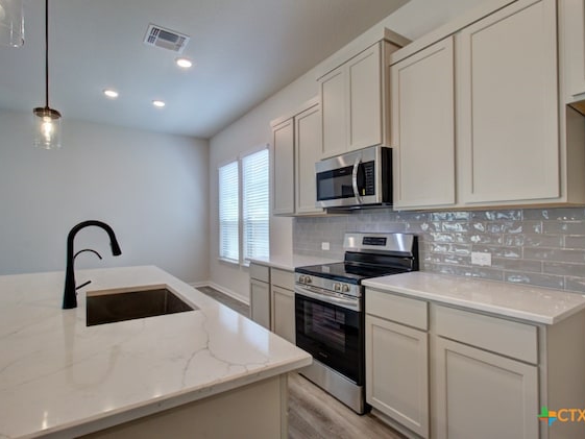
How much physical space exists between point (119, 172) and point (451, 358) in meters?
5.67

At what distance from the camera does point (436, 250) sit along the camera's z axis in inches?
91.3

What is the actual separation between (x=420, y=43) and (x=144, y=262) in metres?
5.45

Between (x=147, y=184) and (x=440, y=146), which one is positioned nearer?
(x=440, y=146)

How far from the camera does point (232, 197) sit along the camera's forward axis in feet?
18.6

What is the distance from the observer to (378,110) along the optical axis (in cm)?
232

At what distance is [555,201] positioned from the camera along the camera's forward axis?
1.52 meters

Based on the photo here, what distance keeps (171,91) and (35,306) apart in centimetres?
329

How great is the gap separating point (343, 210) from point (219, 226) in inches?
146

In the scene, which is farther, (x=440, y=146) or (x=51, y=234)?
(x=51, y=234)

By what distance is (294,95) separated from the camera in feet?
12.8

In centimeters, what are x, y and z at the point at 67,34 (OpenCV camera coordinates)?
(-199, -164, 292)

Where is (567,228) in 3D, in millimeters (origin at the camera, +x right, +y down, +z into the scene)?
(1468, 49, 1709)

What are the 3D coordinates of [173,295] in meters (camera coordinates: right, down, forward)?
(-0.70, 0.45, 1.93)

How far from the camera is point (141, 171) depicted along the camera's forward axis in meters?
5.81

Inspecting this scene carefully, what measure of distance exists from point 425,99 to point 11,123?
5.72 meters

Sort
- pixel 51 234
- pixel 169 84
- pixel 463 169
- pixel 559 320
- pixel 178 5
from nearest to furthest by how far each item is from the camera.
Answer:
1. pixel 559 320
2. pixel 463 169
3. pixel 178 5
4. pixel 169 84
5. pixel 51 234

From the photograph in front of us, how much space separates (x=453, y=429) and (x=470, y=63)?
1985 millimetres

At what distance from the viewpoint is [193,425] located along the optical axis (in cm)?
82

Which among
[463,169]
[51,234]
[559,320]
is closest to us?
[559,320]

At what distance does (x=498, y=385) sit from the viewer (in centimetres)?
147

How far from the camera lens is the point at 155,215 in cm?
595
